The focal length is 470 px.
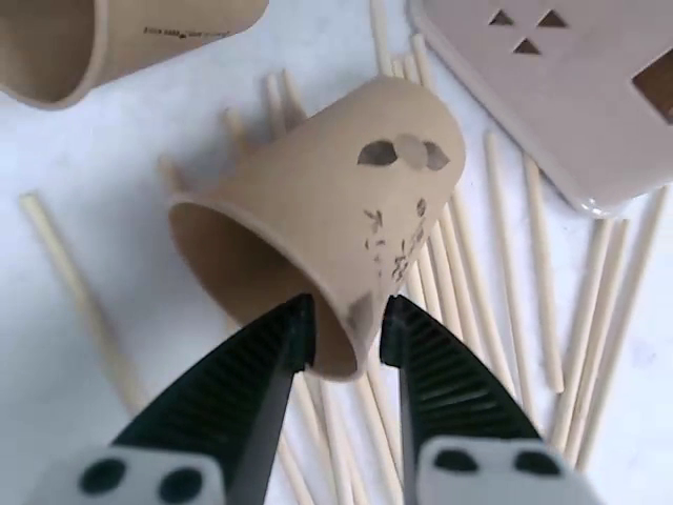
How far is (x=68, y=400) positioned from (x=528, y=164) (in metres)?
0.21

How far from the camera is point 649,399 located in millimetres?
220

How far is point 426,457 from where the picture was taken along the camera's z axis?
3.05 inches

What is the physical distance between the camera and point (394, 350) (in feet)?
0.39

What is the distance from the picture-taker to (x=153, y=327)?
7.04 inches

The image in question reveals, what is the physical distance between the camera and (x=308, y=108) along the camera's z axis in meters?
0.21

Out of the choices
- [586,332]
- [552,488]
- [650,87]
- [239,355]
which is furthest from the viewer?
[586,332]

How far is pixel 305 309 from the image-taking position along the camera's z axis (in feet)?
0.43

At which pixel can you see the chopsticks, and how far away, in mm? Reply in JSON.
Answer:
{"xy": [463, 274], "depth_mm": 211}

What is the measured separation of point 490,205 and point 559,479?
165 mm

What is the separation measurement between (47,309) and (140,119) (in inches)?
3.24

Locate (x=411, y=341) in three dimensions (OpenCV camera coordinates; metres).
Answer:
(0.015, 0.021, 0.113)

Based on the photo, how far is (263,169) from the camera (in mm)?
138

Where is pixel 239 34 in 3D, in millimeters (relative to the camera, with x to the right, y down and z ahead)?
(-48, -98, 214)

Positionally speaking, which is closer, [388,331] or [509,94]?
[388,331]

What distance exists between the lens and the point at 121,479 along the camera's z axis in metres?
0.07

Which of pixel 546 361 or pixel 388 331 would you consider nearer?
pixel 388 331

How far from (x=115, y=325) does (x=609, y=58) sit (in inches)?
7.85
